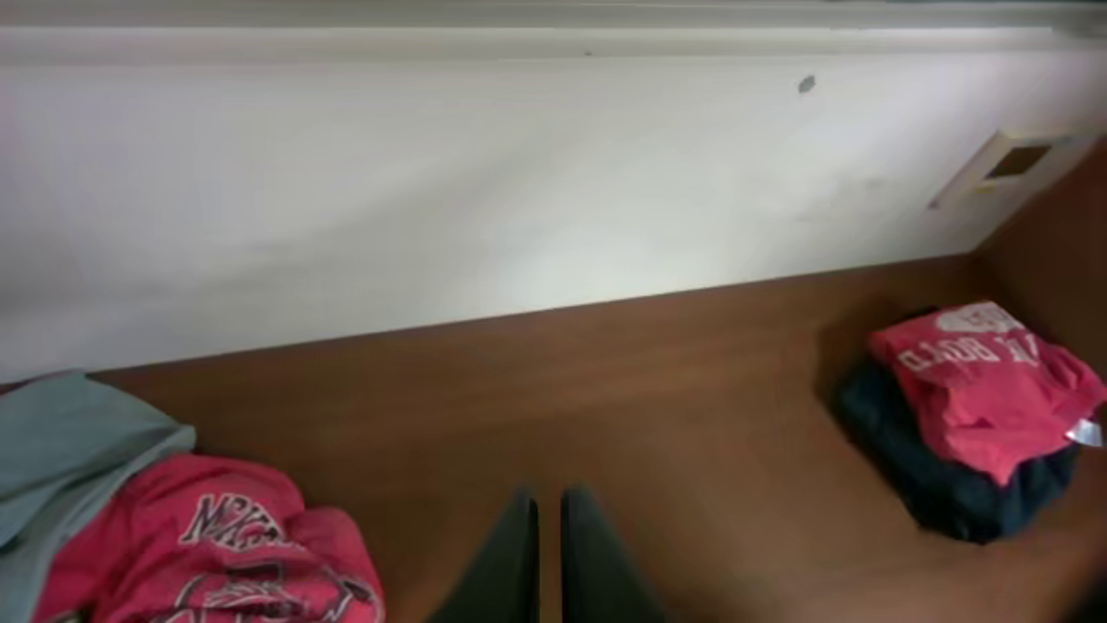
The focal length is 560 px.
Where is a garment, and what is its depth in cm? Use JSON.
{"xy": [1000, 390], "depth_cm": 62.9}
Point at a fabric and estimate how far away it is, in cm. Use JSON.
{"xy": [204, 547], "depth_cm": 47.2}
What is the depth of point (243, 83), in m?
0.410
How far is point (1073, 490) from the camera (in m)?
0.714
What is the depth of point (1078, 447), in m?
0.660
